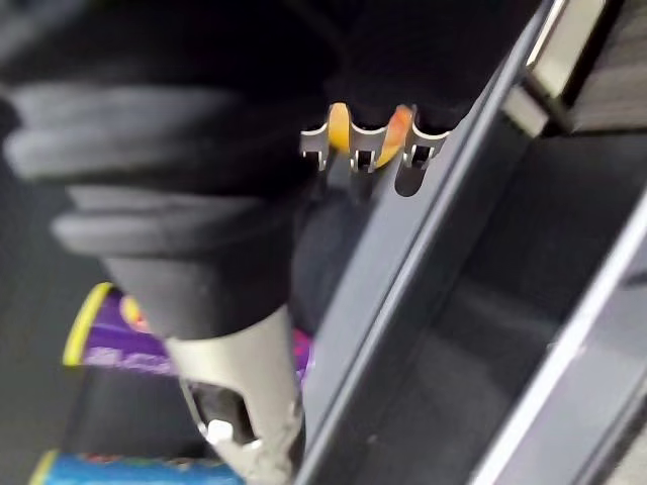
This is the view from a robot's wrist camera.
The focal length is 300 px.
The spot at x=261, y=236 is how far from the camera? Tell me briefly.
Estimated at 6.5 centimeters.
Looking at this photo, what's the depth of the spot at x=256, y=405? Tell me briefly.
About 10.1 centimeters from the camera.
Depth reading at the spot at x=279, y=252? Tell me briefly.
7.4 centimeters or so.
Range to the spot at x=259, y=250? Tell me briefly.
Estimated at 6.9 centimeters.
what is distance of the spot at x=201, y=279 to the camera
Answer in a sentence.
The camera is 6.8 centimeters from the spot at x=201, y=279.
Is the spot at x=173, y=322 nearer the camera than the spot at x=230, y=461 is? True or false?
True.
